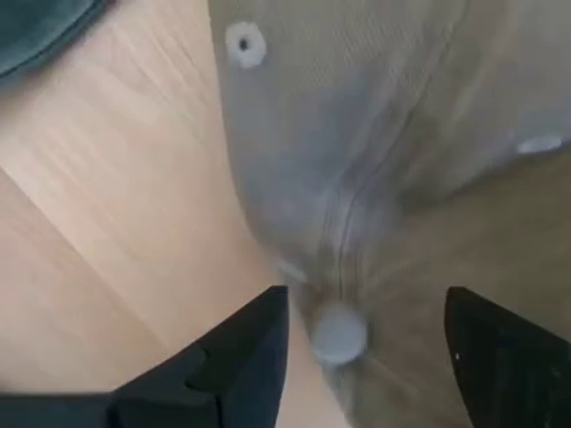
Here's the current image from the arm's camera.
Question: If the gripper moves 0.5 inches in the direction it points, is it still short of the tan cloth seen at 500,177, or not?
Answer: yep

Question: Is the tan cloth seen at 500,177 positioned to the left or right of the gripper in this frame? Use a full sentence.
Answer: The tan cloth seen at 500,177 lies to the gripper's right.

